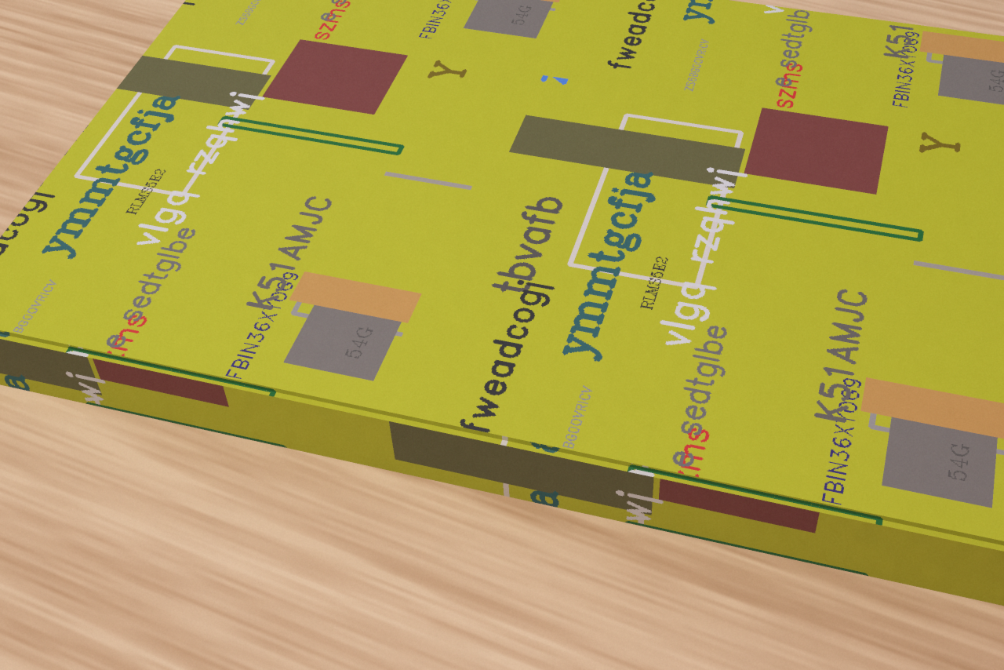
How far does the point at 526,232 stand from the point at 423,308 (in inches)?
0.98

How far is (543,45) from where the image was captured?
28.1cm

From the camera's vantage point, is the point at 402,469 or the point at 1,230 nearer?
the point at 402,469

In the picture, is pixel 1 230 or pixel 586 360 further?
pixel 1 230

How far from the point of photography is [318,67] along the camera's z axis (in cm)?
28.0

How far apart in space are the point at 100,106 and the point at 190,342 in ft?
0.300

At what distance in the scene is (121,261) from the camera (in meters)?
0.243

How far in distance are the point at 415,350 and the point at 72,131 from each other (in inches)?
4.35

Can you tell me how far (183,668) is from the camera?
204mm

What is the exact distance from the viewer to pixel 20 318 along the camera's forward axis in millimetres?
235

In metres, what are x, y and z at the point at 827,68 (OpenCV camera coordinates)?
(0.064, -0.052, 0.272)

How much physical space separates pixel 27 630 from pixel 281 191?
0.293 feet

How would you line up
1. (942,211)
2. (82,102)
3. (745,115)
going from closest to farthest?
(942,211)
(745,115)
(82,102)

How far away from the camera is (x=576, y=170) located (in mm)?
255

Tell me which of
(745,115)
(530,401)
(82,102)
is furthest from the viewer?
(82,102)

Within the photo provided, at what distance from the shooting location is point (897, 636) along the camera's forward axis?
203 mm

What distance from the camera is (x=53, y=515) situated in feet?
0.735

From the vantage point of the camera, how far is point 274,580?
0.701 feet

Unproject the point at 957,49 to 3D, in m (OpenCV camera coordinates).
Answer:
(0.090, -0.056, 0.275)

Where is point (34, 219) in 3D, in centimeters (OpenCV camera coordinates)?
(-8.5, -2.1, 25.2)

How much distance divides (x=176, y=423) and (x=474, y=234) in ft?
0.199

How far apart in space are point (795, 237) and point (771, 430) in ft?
0.143
